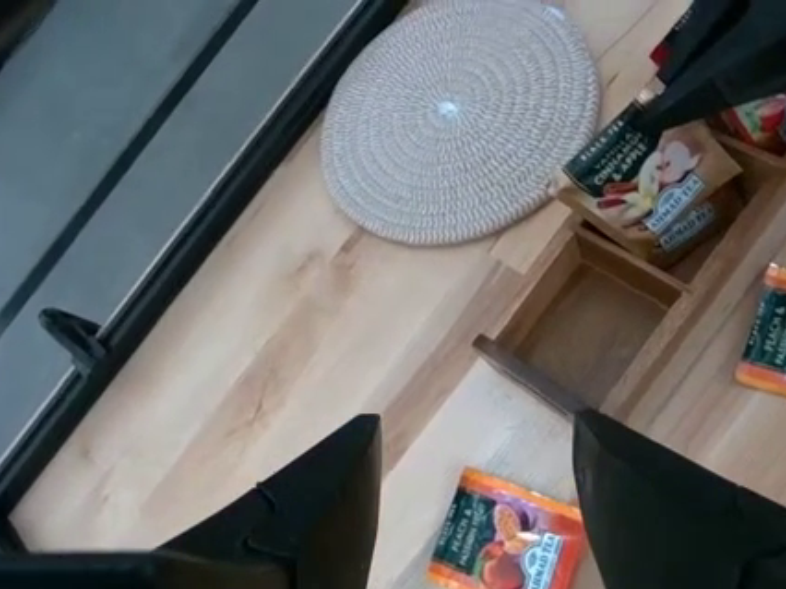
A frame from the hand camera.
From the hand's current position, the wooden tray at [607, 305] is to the right.
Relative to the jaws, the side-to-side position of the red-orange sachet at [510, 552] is 1.3 in right.
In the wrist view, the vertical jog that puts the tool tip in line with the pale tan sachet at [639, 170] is 1.3 in up.
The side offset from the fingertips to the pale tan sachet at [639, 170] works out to 3.6 in right.
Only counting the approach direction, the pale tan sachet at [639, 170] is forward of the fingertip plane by 7.9 in.
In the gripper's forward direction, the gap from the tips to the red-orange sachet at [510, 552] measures 6.4 in.
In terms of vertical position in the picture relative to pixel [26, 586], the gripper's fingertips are further up.
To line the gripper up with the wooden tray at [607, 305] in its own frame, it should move 3.6 in right and 1.7 in down.
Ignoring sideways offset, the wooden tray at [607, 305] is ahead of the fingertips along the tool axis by 8.9 in.
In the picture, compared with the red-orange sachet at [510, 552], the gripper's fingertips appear higher.
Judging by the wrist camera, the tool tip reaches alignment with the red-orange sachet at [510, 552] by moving down.
